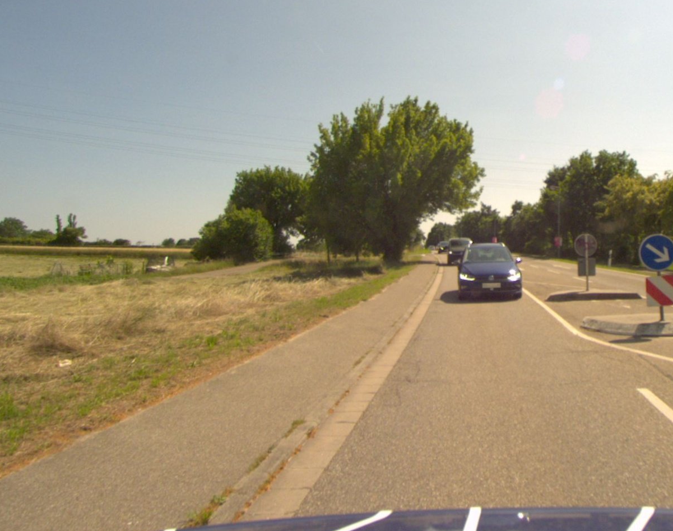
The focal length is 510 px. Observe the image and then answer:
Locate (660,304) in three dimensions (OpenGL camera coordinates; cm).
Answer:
(520, -66, -724)

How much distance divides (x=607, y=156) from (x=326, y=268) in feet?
92.3

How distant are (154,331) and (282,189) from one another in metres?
59.2

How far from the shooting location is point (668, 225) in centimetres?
2986

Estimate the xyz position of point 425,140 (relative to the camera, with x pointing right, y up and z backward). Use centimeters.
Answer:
(736, 1029, -4116)

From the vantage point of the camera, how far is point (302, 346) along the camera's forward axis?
28.6 feet

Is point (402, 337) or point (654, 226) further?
point (654, 226)

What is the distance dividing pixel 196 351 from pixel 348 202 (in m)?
35.8

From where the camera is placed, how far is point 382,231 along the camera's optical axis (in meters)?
37.9

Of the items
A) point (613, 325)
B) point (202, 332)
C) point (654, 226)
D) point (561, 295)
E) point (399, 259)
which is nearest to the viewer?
point (613, 325)

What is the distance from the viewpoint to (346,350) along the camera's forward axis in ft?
27.2

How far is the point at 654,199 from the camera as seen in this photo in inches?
1156

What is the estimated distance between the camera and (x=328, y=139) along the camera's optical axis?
4033 centimetres

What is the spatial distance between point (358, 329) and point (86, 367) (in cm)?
435

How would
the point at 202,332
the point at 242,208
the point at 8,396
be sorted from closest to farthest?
1. the point at 8,396
2. the point at 202,332
3. the point at 242,208

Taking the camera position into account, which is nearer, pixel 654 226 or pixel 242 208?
pixel 654 226

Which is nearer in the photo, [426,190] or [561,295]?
[561,295]

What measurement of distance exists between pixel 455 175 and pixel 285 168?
3374 centimetres

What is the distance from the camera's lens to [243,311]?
1347 cm

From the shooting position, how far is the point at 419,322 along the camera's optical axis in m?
11.1

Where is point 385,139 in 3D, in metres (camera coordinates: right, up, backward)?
(3.75, 9.01, -36.78)

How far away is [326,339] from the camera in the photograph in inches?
366

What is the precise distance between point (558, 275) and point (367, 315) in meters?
14.3
